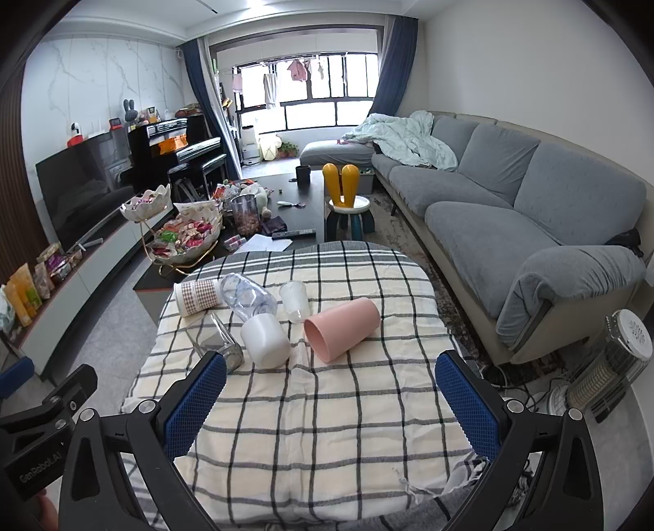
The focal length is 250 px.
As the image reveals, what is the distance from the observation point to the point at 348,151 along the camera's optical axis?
7.521 ft

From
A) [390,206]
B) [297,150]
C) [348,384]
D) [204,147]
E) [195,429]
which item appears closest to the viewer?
[195,429]

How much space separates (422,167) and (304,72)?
9.500ft

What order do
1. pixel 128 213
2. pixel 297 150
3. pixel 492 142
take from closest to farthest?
pixel 128 213 → pixel 492 142 → pixel 297 150

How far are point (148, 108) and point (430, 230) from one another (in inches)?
109.92

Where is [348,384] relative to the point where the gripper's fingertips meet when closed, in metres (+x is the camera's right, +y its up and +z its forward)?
(0.024, -0.116, 0.219)

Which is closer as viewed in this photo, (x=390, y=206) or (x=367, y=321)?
(x=367, y=321)

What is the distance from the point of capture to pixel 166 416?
59mm

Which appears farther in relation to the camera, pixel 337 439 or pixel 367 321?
pixel 367 321

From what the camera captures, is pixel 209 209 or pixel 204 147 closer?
pixel 209 209

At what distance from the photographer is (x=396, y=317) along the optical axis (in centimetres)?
44.7

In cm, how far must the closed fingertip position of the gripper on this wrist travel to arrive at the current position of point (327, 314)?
23.8

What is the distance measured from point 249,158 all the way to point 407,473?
197.51 inches

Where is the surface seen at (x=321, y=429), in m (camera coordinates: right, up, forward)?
(-0.012, -0.196, 0.294)

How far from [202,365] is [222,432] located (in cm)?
28.2

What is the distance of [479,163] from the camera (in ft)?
4.617

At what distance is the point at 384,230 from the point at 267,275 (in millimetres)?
1331

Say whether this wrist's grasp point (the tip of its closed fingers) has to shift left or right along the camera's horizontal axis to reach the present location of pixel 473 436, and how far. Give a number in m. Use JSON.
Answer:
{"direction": "right", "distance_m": 0.049}

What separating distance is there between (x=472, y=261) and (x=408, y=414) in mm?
655

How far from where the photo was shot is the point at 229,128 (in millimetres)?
2912

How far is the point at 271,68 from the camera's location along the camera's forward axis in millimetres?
3047

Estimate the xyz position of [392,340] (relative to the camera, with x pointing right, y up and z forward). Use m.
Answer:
(0.103, -0.099, 0.406)

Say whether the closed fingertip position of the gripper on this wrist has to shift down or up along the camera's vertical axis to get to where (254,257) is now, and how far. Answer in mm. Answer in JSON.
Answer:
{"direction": "up", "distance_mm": 96}

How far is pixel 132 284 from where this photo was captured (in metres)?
1.426

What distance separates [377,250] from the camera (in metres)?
0.615

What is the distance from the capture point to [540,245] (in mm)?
759

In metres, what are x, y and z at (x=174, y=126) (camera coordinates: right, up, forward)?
(-1.837, 1.815, 2.122)
